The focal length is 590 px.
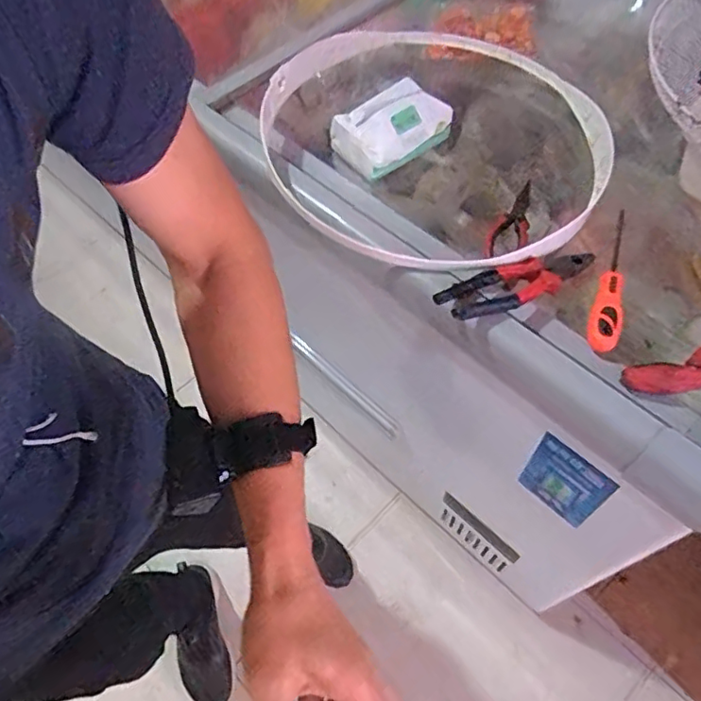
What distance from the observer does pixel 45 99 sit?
26.7 centimetres

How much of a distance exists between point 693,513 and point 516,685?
0.77m

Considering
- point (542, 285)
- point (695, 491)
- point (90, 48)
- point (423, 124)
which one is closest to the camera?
point (90, 48)

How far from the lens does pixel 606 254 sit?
872 mm

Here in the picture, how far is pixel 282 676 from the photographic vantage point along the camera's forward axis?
0.34 meters

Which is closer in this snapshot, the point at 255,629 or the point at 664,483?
the point at 255,629

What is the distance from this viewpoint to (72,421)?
0.45m

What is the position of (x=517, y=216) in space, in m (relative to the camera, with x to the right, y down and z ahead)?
(0.208, -0.167, 0.739)

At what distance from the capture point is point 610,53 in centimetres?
112.2

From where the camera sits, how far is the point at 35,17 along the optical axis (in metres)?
0.24

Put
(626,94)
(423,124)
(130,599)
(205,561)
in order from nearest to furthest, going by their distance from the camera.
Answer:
(423,124) → (626,94) → (130,599) → (205,561)

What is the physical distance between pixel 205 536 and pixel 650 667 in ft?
3.02

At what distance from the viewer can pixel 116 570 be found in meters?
0.54

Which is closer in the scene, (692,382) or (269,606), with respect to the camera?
(269,606)

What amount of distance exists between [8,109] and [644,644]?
1.37 meters

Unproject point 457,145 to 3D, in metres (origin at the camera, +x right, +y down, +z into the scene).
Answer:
(0.192, -0.366, 1.060)

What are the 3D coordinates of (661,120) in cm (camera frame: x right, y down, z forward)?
(47.2, -34.9, 89.7)

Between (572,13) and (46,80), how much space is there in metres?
1.25

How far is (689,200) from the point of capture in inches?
31.35

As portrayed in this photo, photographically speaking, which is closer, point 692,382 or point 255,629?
point 255,629

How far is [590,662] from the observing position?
1.16m

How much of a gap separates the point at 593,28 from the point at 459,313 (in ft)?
2.95

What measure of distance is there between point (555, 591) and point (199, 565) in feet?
2.31
